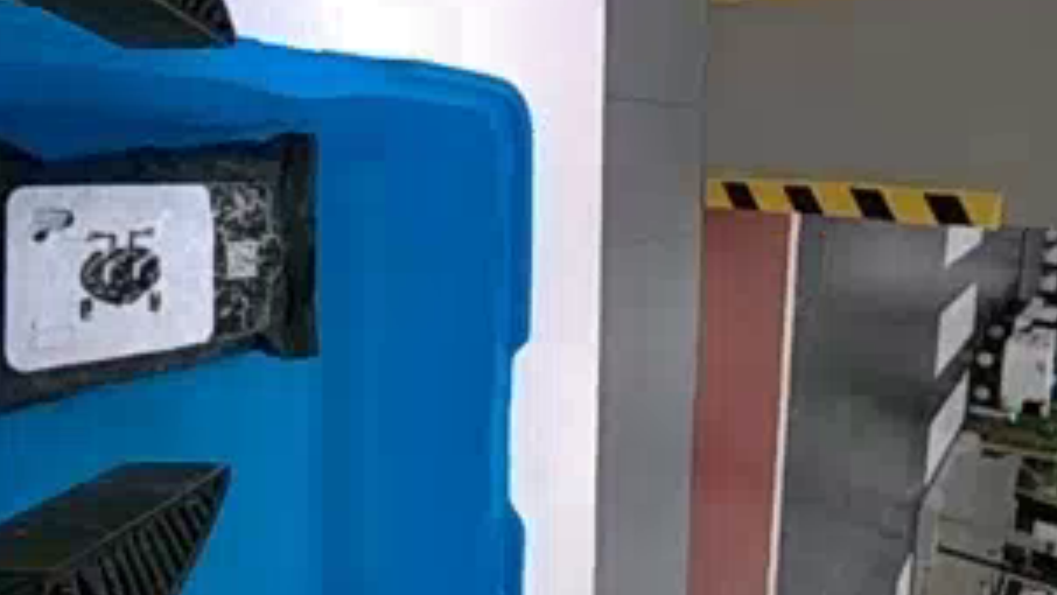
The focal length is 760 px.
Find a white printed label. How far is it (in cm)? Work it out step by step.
Pixel: (110, 246)
Opposite edges: (8, 278), (211, 278)
Size in pixels = 211 − 8 = 203 px
True size ≈ 6.3 cm
Depth = focal length × true size / size in pixels = 760 × 6.3 / 203 = 23.6 cm
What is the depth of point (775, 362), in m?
3.092
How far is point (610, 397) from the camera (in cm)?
207.2
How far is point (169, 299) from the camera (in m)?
0.257
